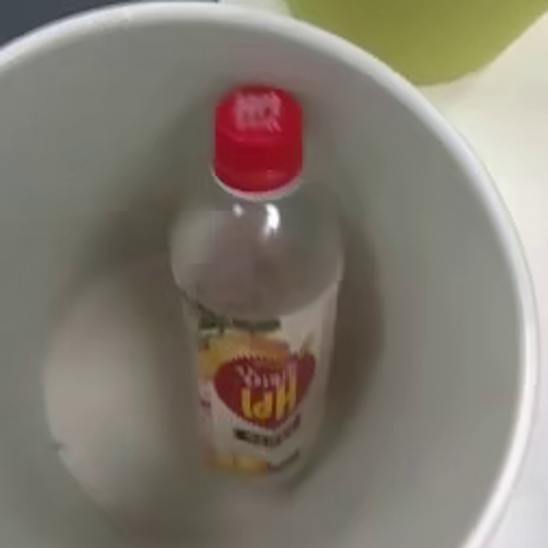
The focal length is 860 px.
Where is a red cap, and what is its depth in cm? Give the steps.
Position in the image: (255, 140)
Opposite edges: (216, 140), (301, 140)
Span in the image = 301 − 216 = 85 px
Actual span ≈ 2.8 cm
Distance from the camera = focal length × actual span ÷ span in the image = 860 × 2.8 ÷ 85 = 28.3 cm
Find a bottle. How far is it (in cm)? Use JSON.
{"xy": [259, 270], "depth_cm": 31.1}
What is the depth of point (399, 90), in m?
0.263
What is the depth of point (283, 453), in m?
0.409
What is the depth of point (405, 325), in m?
0.339
